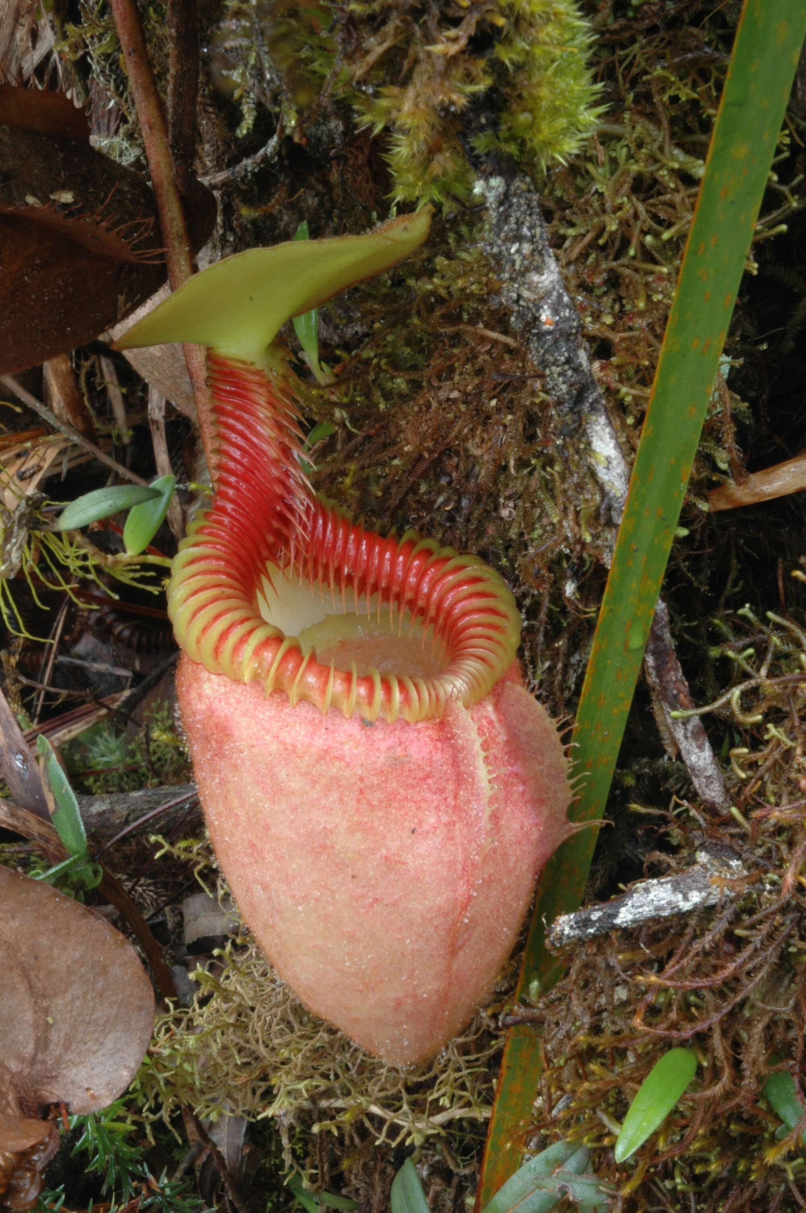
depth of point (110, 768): 0.363 m
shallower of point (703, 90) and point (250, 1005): point (703, 90)
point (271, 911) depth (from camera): 0.233 m
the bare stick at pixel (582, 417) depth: 0.250 m
